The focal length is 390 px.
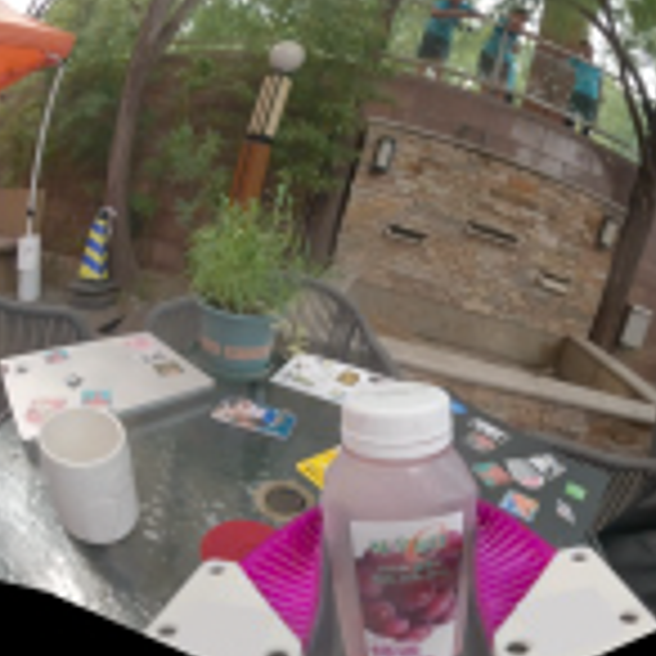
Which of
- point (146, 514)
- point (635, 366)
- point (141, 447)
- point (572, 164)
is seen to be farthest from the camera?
point (635, 366)

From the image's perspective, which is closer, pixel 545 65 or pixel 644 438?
pixel 644 438

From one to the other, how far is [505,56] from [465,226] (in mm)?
1795

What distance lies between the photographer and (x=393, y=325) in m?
3.40

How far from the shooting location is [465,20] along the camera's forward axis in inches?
104.86

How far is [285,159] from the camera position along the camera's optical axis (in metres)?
2.71

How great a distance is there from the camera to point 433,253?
125.37 inches

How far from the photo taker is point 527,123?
277.7cm

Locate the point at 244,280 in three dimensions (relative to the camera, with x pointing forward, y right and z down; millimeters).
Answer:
(588, -128, -72)

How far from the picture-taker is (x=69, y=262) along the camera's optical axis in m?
3.44

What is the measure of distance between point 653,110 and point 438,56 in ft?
6.85

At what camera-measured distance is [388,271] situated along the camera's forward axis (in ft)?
10.75

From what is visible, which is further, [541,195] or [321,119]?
[541,195]

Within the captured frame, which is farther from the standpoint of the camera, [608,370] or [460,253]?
[460,253]

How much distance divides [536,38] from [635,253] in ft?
7.70

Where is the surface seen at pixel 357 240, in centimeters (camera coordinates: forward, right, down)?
(323.5, 22.8, -73.5)

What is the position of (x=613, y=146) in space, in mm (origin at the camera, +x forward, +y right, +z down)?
(2709, 2616, -1833)

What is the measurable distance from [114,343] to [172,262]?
2979mm

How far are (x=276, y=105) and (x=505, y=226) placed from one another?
2097 mm

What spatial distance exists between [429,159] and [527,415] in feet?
7.33

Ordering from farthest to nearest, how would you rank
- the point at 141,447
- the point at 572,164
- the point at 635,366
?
the point at 635,366 > the point at 572,164 > the point at 141,447

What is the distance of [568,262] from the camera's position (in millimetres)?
3019

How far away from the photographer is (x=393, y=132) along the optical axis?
2937 millimetres
